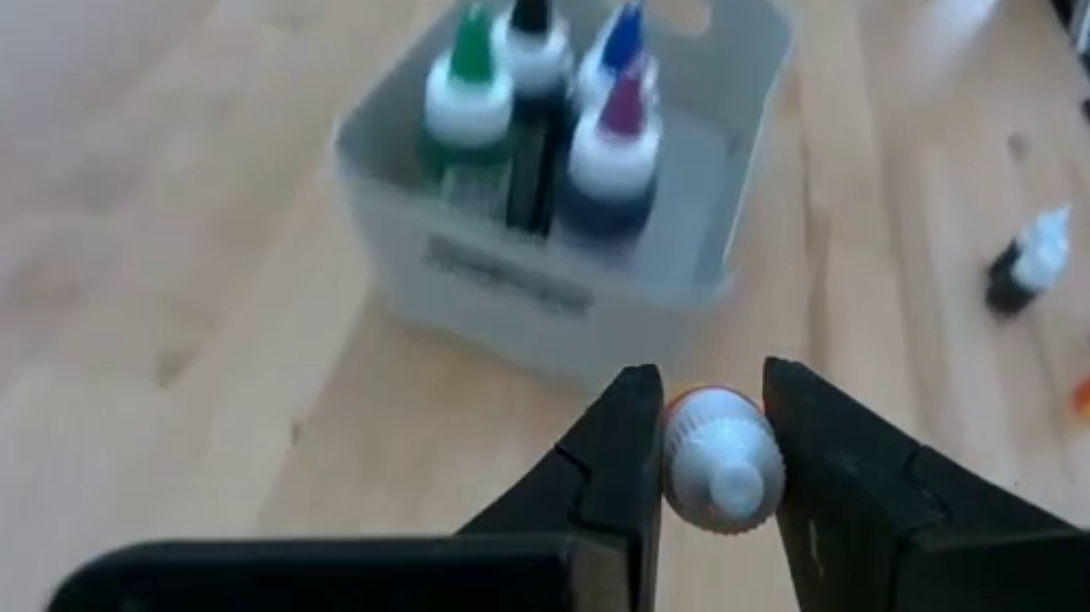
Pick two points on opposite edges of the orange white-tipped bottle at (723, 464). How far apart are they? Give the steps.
Real size ≈ 1.8 cm
Edge pixels: (723, 388), (723, 533)
Size in the image = 533 − 388 = 145 px
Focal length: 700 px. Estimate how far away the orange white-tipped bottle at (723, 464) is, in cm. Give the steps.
Depth = focal length × real size ÷ size in the image = 700 × 1.8 ÷ 145 = 8.7 cm
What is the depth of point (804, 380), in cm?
9.7
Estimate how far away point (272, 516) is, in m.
0.23
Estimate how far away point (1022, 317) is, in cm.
36.0
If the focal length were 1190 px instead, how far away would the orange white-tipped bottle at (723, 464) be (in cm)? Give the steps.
Depth = focal length × real size ÷ size in the image = 1190 × 1.8 ÷ 145 = 14.8 cm
